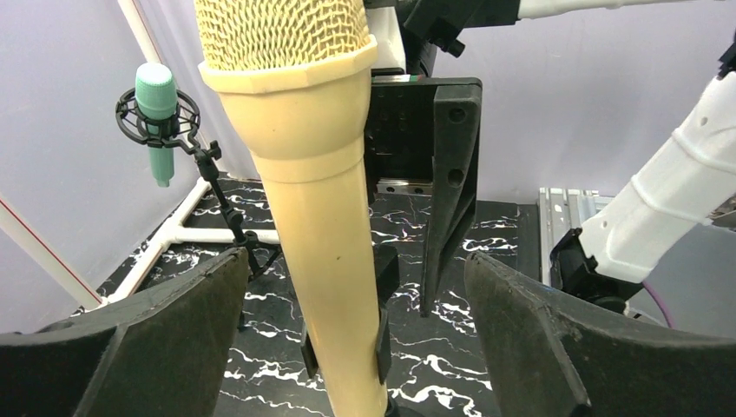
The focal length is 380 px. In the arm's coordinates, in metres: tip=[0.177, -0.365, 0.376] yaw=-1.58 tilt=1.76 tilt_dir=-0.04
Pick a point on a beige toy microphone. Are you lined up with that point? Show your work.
Beige toy microphone: at (290, 48)
Spot straight below the gripper: below the picture
Gap right in the picture ~ -0.004 m
Gap up in the picture ~ -0.011 m (measured parallel to the ground, though from here the point appears above the landing spot)
Picture right, in the arm's axes = (cos(yaw), sin(yaw)) = (cos(-1.58), sin(-1.58)) = (-0.009, -1.000)
Picture up, in the arm's axes = (-sin(yaw), cos(yaw)) = (1.000, -0.009)
Move = gap right * picture right + gap up * picture up = -0.004 * (-0.009, -1.000) + (-0.011) * (1.000, -0.009) = (-0.011, 0.004) m
Goal = tip + move = (0.177, -0.365) + (-0.011, 0.004) = (0.166, -0.361) m
Length of the move = sqrt((-0.011)**2 + 0.004**2) = 0.012 m
Lined up (within 0.02 m)? 0.012 < 0.02, so yes
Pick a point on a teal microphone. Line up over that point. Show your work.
Teal microphone: at (157, 100)
Spot straight below the gripper: below the picture
Gap right in the picture ~ -0.243 m
Gap up in the picture ~ 0.317 m
Picture right, in the arm's axes = (cos(yaw), sin(yaw)) = (cos(-1.58), sin(-1.58)) = (-0.009, -1.000)
Picture up, in the arm's axes = (-sin(yaw), cos(yaw)) = (1.000, -0.009)
Move = gap right * picture right + gap up * picture up = -0.243 * (-0.009, -1.000) + 0.317 * (1.000, -0.009) = (0.319, 0.240) m
Goal = tip + move = (0.177, -0.365) + (0.319, 0.240) = (0.496, -0.125) m
Length of the move = sqrt(0.319**2 + 0.240**2) = 0.399 m
Lined up to begin with (within 0.02 m)? 0.399 >= 0.02, so no
